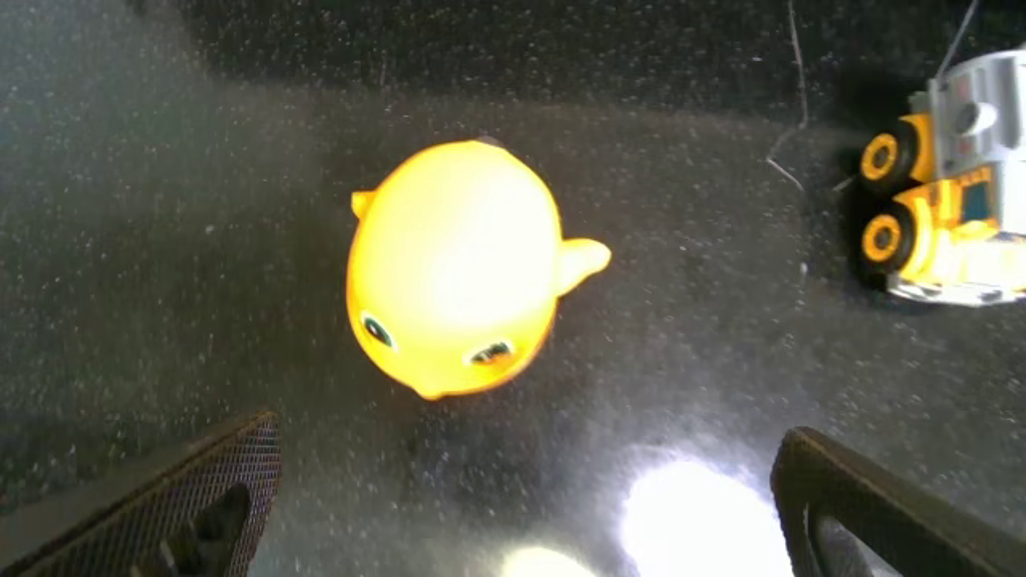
Input: Two claims: the orange rubber animal toy is to the left of the toy truck, or the orange rubber animal toy is to the right of the toy truck, from the camera's view. Which direction appears in the true claim: right or left?
Output: left
Input: In a Ken Burns effect going from the toy truck to the orange rubber animal toy, does the view drift right or left?
Output: left
Input: A robot reported the toy truck as the more distant object compared with the orange rubber animal toy. Was that report accurate?
Output: yes
